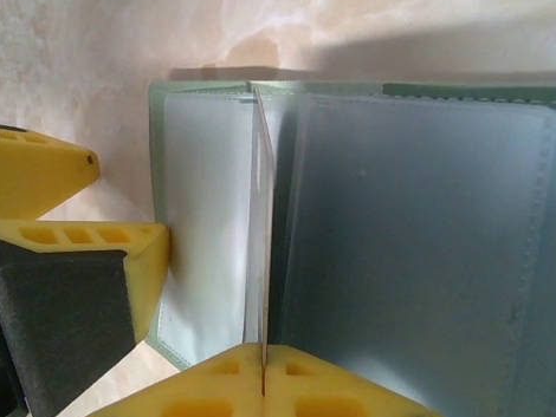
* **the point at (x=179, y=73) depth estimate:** 0.172 m
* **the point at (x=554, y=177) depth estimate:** 0.077 m
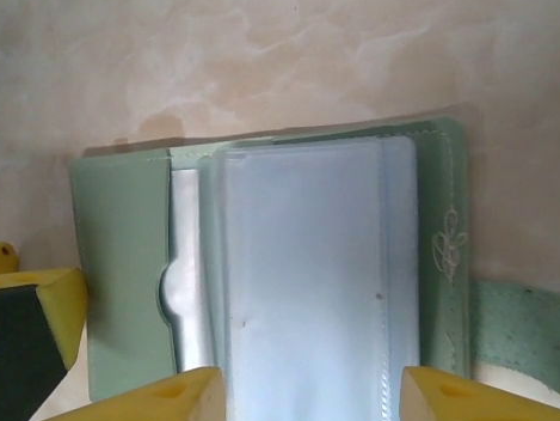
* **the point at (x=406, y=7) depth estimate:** 0.125 m
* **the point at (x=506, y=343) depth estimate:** 0.114 m
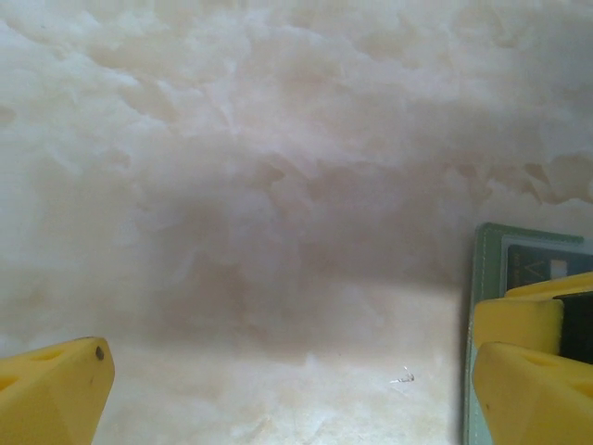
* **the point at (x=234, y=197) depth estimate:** 0.164 m
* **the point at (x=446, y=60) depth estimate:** 0.187 m
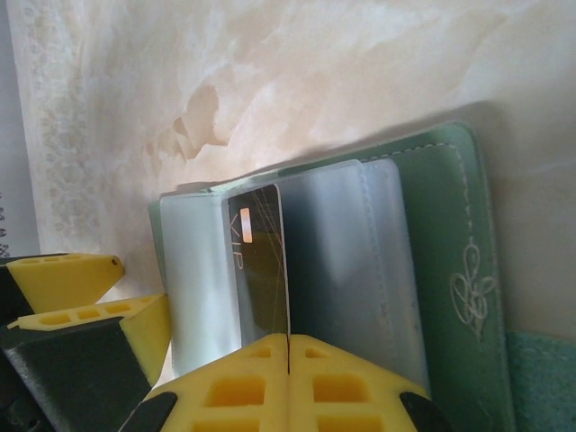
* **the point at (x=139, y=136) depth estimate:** 0.199 m
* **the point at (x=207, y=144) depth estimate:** 0.145 m
